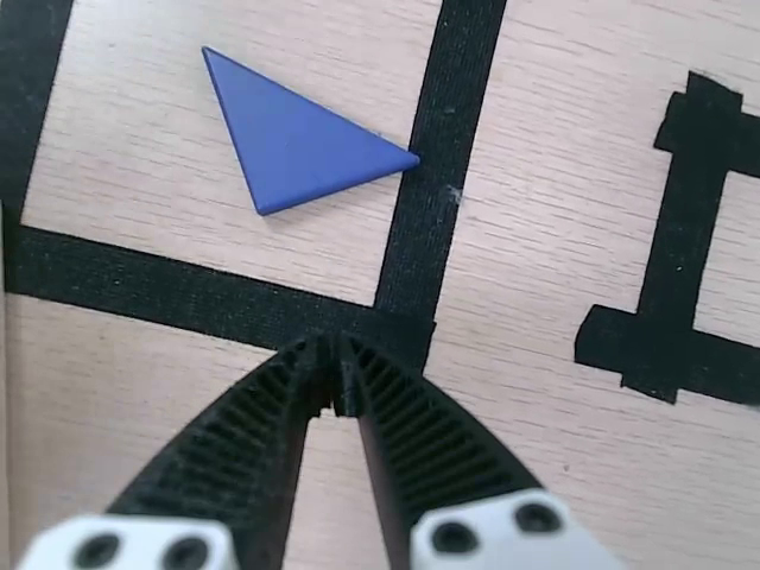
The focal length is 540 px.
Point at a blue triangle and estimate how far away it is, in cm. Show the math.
Position in the image: (298, 149)
Opposite edges: (256, 210), (312, 101)
Apparent span = sqrt((312 - 256)^2 + (210 - 101)^2) = 123 px
Actual span: about 3.3 cm
Distance from the camera = focal length * actual span / apparent span = 540 * 3.3 / 123 = 14.5 cm
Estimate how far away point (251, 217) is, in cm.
15.5
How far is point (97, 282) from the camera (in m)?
0.151
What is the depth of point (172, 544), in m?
0.071
